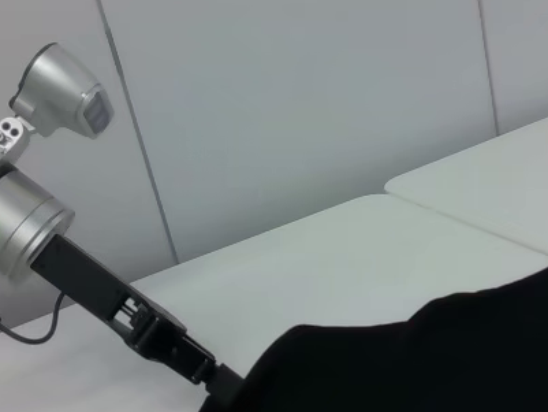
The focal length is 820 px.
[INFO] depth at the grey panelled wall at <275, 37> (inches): 32.1
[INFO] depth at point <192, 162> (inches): 32.5
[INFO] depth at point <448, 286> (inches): 24.0
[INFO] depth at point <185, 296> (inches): 27.9
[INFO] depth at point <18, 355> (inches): 27.0
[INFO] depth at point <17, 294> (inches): 31.7
